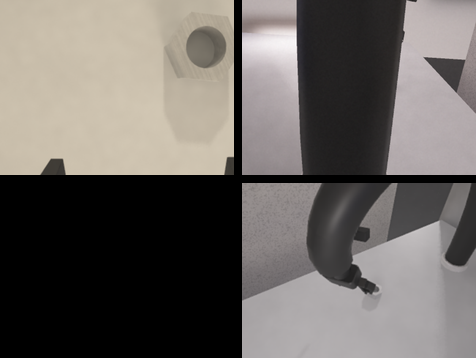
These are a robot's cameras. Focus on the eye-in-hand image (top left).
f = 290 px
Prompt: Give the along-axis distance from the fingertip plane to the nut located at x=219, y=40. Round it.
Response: 8 cm

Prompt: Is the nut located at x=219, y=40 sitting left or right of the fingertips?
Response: right

